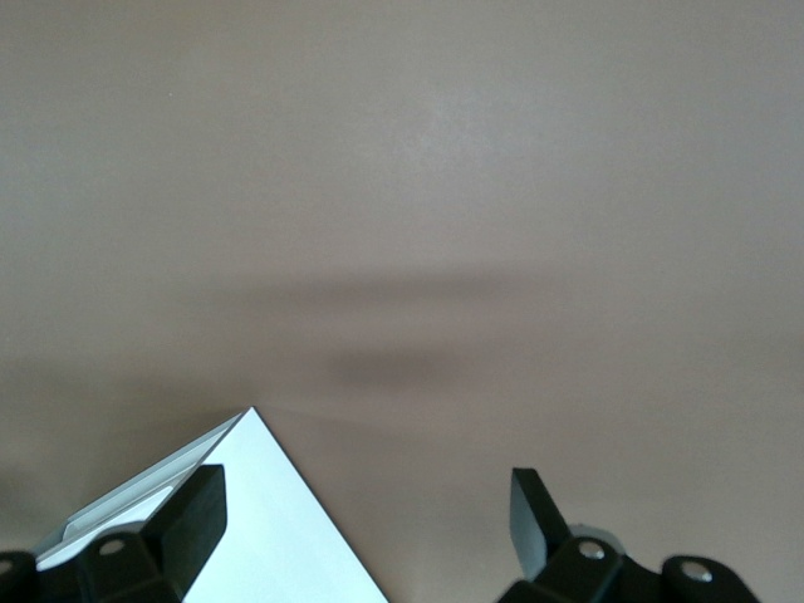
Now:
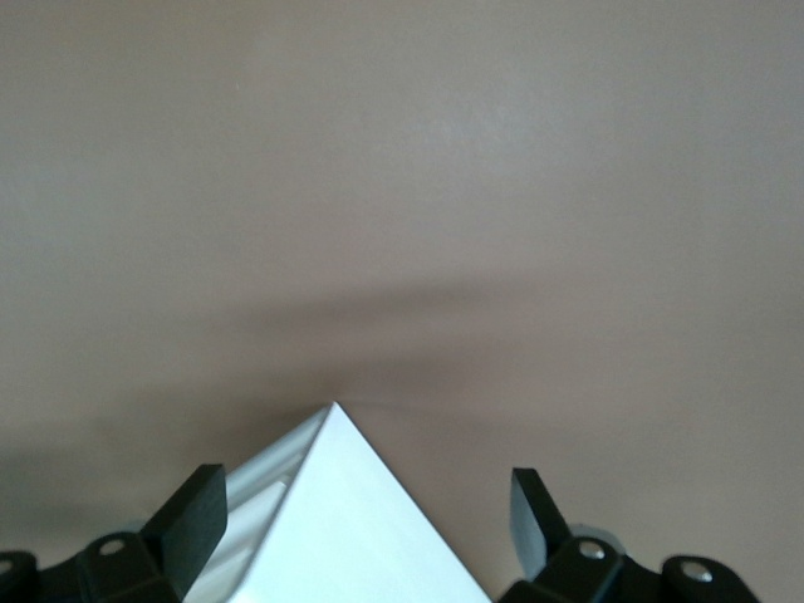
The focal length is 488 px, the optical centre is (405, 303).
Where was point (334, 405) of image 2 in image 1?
[251, 410]
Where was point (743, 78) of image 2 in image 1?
[656, 128]
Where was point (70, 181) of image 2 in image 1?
[0, 173]
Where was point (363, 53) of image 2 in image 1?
[294, 72]
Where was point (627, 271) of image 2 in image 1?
[539, 303]
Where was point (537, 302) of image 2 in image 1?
[451, 326]
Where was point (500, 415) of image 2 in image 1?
[412, 431]
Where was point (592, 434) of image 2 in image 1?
[499, 455]
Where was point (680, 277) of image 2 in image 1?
[589, 312]
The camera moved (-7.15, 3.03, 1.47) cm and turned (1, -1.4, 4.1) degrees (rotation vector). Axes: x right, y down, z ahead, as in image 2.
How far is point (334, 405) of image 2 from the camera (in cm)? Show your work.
Match in image 1: (251, 410)
Lens distortion: small
Corrected for the turn = (251, 410) rotated by (-1, 1.4, -4.1) degrees = (272, 428)
Disparity in x = 272 - 334 = -62 px
Pixels from centre = 272 - 405 = -133 px
Depth = (focal length * move right - pixels from centre * move ahead) / disparity = (488 * (-7.15) - (-133) * 1.47) / (-62) = (-3489.2 - (-195.51)) / (-62) = -3293.69 / (-62) = 53.1 cm
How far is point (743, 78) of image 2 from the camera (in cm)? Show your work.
Match in image 1: (656, 128)
Lens distortion: small
Corrected for the turn = (656, 128) rotated by (-1, 1.4, -4.1) degrees = (657, 117)
Disparity in x = 657 - 743 = -86 px
Pixels from centre = 657 - 405 = 252 px
Depth = (focal length * move right - pixels from centre * move ahead) / disparity = (488 * (-7.15) - 252 * 1.47) / (-86) = (-3489.2 - 370.44) / (-86) = -3859.64 / (-86) = 44.9 cm
